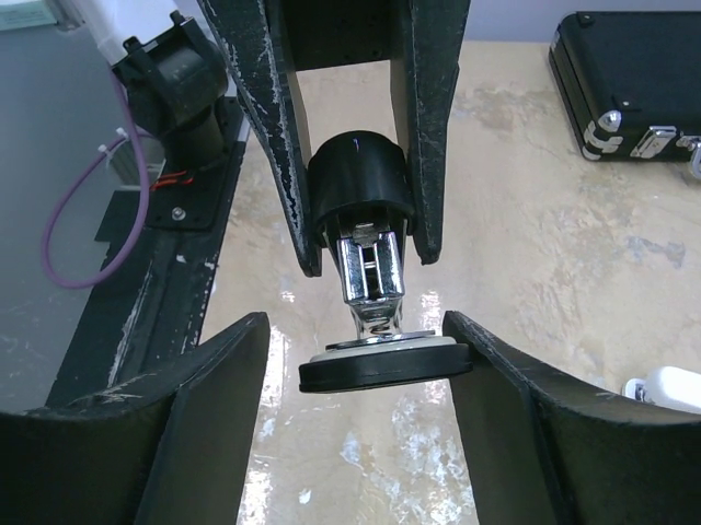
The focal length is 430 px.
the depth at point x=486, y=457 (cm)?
10.2 centimetres.
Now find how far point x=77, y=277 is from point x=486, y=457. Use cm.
43.0 centimetres.
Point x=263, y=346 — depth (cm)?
14.2 centimetres.
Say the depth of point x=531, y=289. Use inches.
16.0 inches.
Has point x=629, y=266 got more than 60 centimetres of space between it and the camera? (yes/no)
No.
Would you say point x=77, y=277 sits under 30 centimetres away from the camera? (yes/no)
No.
